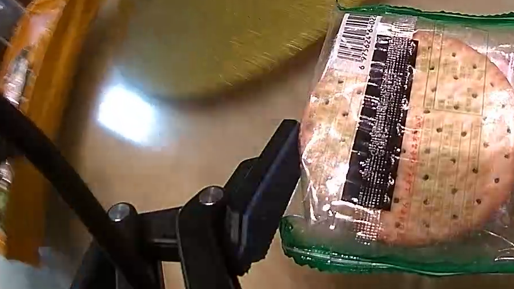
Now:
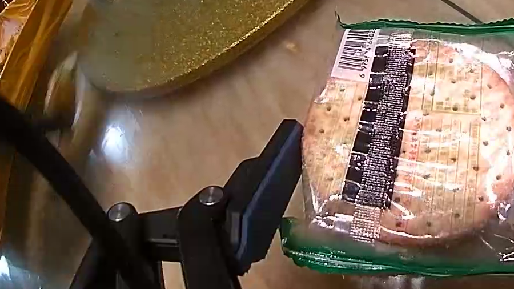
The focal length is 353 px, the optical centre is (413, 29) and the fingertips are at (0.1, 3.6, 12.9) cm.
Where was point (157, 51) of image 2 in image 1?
[204, 48]
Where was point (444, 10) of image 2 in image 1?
out of view
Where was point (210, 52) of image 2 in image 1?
[264, 50]
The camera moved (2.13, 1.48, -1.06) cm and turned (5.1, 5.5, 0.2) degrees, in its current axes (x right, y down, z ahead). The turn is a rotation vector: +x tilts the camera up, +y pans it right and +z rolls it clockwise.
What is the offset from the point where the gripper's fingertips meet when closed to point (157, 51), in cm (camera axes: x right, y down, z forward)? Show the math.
Match in image 1: (204, 48)
Lens distortion: significant, but it mostly cancels in the depth
Corrected for the turn = (204, 48) rotated by (-5.1, -5.5, -0.2) degrees = (153, 83)
Disparity in y = 83 − 51 = 32 px
Pixels from centre = 83 − 29 = 54 px
Depth = (focal length × move down − pixels from centre × move ahead) / disparity = (353 × 1.48 − 54 × (-1.06)) / 32 = (522.44 − (-57.24)) / 32 = 579.68 / 32 = 18.1 cm
Right of the camera ≈ -16.2 cm
Down from the camera ≈ 1.4 cm
From the fingertips = (right, down, depth) − fingertips = (-16.2, 1.4, 18.1) − (0.1, 3.6, 12.9) = (-16.3, -2.2, 5.2) cm
If I closed now, would that point be between the fingertips? no
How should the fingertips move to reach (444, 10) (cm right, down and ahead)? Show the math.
Match in image 1: out of view, so can't triangulate
Depth by eye ≈ 19.2 cm
Right of the camera = (x − centre x) × depth / focal length = (444 − 413) × 19.2 / 353 = 1.7 cm
Down from the camera = (y − centre y) × depth / focal length = (10 − 29) × 19.2 / 353 = -1.0 cm
From the fingertips = (right, down, depth) − fingertips = (1.7, -1.0, 19.2) − (0.1, 3.6, 12.9) = (1.6, -4.6, 6.3) cm
If I closed now, would that point be between the fingertips? no
